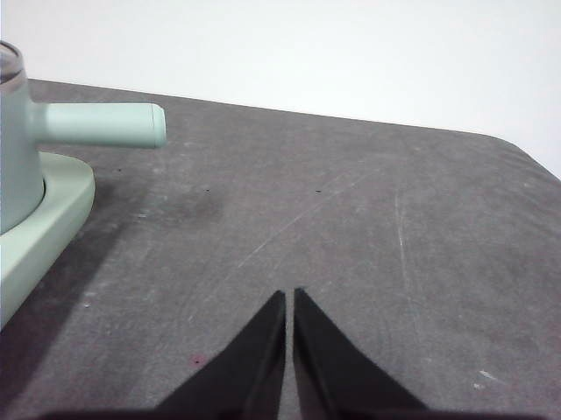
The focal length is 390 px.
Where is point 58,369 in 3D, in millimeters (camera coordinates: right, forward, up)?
(-134, 232, -95)

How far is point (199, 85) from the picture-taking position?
2.295 feet

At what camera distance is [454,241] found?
413 mm

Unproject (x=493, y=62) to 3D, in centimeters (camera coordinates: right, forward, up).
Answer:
(34.8, 67.2, 24.8)

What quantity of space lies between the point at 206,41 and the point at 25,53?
1.017 ft

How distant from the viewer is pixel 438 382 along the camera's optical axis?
0.262 meters

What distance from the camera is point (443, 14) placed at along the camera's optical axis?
63.8 cm

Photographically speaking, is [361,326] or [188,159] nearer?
[361,326]

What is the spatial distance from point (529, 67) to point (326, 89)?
0.345 metres

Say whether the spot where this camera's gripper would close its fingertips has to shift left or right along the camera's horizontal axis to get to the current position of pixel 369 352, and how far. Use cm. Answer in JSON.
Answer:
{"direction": "right", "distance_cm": 5.6}

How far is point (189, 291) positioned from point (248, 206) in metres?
0.139

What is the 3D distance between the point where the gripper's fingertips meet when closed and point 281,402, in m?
0.141

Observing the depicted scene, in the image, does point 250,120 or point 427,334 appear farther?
point 250,120

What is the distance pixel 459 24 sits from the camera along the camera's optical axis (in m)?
0.644

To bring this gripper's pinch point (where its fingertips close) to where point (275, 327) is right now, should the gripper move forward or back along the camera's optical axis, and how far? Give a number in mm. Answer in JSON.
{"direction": "back", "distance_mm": 27}

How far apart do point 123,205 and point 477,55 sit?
610mm

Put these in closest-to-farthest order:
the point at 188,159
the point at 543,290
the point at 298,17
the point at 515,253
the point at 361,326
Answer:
the point at 361,326, the point at 543,290, the point at 515,253, the point at 188,159, the point at 298,17

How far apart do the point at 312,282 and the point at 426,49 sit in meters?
0.516

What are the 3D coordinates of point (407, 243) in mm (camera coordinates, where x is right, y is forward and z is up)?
(120, 398, -35)

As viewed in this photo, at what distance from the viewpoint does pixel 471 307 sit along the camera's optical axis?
32.9 cm

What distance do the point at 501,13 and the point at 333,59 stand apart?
27.4cm

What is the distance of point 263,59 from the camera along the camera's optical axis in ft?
2.223

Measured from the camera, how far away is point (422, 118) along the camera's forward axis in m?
0.725

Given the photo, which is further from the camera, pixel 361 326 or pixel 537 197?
pixel 537 197

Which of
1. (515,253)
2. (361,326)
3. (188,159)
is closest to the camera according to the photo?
(361,326)

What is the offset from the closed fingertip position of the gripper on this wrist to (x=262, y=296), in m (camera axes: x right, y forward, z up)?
(-0.020, 0.184, -0.039)

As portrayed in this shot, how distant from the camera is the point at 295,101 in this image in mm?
713
